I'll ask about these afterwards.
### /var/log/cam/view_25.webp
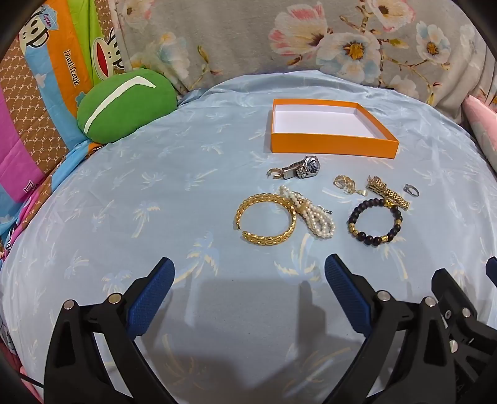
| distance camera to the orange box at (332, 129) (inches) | 13 |
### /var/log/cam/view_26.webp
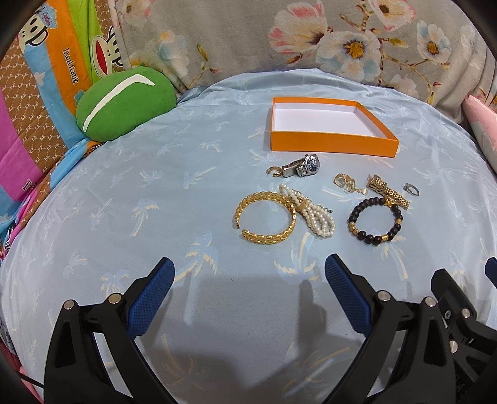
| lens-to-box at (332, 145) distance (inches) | 10 |
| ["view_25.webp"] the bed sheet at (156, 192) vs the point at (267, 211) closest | point at (267, 211) |
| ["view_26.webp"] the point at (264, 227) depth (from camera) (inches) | 7 |
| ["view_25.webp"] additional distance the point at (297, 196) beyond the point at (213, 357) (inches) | 3 |
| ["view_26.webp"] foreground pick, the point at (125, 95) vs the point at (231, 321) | point at (231, 321) |
